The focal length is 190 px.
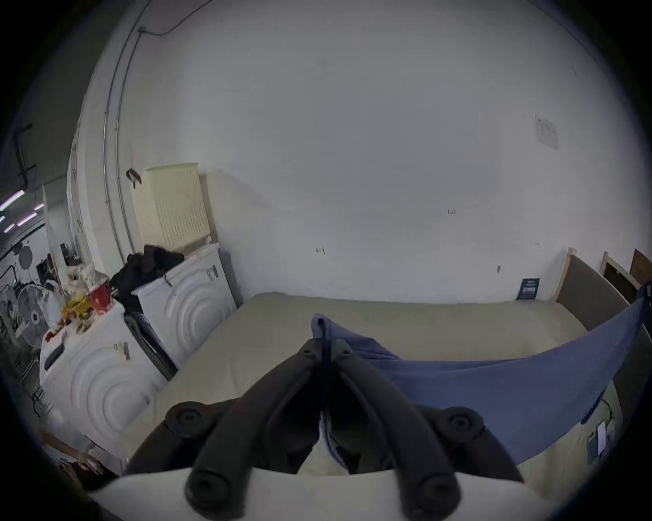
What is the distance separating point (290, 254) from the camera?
3.427 ft

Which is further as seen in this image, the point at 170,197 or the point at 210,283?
the point at 210,283

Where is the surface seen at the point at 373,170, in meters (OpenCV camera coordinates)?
(0.206, -0.399, 0.768)

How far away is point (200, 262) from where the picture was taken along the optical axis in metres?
0.882

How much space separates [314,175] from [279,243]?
1.341 ft

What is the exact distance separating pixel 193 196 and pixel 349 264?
948 mm

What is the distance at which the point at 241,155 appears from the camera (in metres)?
0.883

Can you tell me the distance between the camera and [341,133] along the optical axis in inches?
28.87

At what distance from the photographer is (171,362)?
66.1 cm

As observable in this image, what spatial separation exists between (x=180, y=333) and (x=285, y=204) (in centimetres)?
83.9

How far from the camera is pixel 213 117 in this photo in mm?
811

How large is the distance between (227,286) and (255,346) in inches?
20.44

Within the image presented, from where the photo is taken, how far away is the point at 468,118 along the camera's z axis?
541 millimetres

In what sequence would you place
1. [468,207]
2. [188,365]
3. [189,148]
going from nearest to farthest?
[188,365], [468,207], [189,148]

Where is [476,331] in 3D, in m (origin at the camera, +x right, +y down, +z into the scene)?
(0.659, 0.309, 0.641)

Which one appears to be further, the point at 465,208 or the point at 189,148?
the point at 189,148

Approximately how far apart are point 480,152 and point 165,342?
1.656 metres

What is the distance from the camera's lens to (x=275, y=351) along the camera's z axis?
0.702 metres

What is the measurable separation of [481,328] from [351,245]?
747 mm

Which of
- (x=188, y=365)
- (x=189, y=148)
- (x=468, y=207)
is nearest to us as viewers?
(x=188, y=365)

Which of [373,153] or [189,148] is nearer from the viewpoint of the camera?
[373,153]

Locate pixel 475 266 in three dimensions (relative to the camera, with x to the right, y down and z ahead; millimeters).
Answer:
(758, 25, 790)

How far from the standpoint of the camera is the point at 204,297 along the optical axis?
2.939 ft
